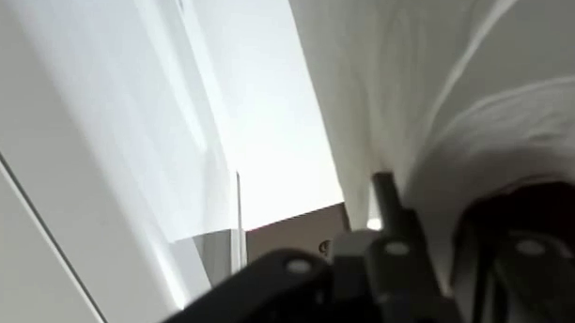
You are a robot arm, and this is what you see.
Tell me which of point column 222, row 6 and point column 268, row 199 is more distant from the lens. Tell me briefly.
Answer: Point column 268, row 199 is deeper.
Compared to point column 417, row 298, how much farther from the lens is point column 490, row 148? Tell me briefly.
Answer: Estimated 3.4 centimetres.
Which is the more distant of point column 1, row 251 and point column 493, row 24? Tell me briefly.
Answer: Point column 1, row 251 sits farther back.
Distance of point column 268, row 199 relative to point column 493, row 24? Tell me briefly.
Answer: Just about 52.1 centimetres.
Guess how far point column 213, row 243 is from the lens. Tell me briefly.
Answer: 49.1 centimetres, roughly.
